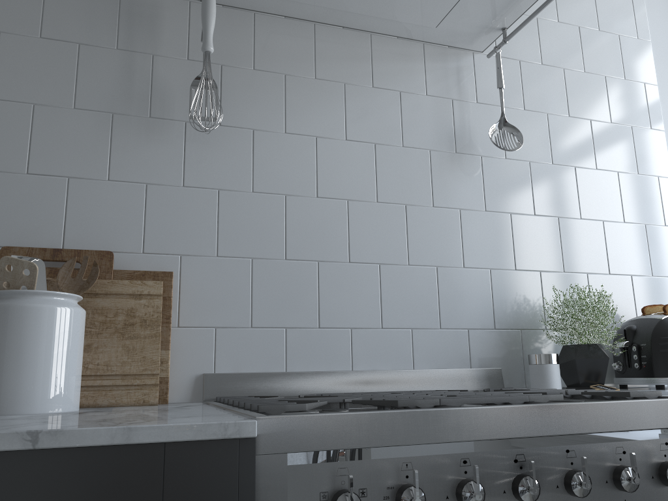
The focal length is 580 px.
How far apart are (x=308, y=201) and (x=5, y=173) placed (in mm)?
686

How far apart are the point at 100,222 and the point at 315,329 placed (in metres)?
0.56

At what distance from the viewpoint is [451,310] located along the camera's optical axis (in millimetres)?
1542

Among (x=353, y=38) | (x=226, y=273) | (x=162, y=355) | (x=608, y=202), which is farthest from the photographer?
(x=608, y=202)

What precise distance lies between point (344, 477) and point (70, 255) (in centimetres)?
80

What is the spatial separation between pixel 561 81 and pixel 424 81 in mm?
499

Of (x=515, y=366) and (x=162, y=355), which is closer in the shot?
(x=162, y=355)

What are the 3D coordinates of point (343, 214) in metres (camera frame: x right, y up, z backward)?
(0.02, 0.09, -1.50)

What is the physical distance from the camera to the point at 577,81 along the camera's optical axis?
1865mm

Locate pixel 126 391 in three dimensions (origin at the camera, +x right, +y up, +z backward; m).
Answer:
(-0.42, -0.28, -1.16)

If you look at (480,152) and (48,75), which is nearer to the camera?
(48,75)

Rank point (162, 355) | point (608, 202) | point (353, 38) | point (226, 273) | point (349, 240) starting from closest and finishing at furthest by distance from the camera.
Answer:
point (162, 355), point (226, 273), point (349, 240), point (353, 38), point (608, 202)

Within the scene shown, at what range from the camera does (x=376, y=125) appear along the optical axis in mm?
1587

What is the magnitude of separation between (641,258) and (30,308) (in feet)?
5.51

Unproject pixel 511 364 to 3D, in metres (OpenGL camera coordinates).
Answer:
(0.48, -0.31, -1.57)

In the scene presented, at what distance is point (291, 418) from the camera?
745 mm

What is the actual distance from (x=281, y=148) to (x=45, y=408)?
2.68ft

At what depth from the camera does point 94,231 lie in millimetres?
1294

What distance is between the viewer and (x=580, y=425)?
0.88 metres

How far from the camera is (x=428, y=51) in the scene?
1.70 metres

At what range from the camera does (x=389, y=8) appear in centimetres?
153

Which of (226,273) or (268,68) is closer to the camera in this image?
(226,273)

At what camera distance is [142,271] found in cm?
128
